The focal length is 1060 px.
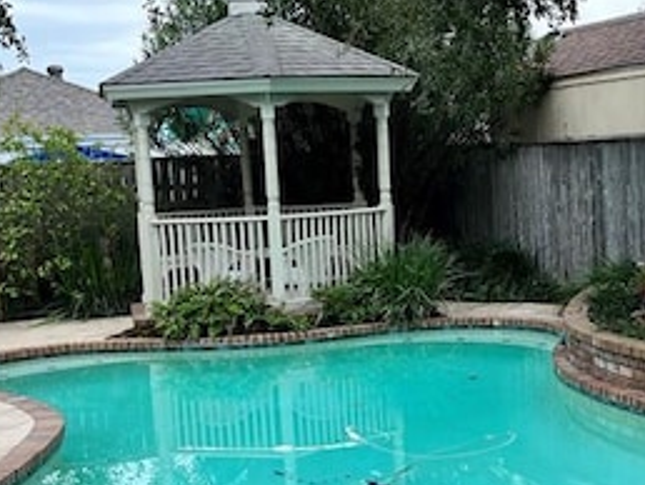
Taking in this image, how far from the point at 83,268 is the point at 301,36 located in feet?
13.1

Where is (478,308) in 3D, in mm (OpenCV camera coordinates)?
(1859, 787, 12484)

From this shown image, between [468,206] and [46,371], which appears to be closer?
[46,371]

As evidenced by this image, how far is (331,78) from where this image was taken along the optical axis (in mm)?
12502

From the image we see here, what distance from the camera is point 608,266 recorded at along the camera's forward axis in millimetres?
10708

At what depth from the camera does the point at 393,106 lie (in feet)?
49.1

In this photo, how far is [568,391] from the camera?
894cm

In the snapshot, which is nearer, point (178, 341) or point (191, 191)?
point (178, 341)

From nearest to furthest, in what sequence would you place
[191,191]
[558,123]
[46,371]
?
[46,371]
[191,191]
[558,123]

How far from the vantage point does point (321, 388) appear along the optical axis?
9.94 meters

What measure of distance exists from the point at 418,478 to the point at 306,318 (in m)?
5.32

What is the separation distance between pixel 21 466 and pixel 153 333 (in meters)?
5.18

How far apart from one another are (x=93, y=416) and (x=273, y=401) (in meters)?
1.54

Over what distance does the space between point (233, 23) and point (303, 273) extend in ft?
10.9

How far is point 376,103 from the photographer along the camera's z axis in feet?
43.0

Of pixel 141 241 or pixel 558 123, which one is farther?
pixel 558 123

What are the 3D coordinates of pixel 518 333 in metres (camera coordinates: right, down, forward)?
(2.16, 1.00, 11.51)

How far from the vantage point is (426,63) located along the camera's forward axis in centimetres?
1470

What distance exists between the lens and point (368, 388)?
981 cm

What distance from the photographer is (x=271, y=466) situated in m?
7.57

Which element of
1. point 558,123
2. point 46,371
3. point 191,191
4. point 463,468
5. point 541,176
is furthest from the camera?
point 558,123

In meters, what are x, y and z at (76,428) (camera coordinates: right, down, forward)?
(-1.99, 1.53, 8.89)

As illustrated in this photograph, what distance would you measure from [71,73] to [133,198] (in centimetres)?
1864
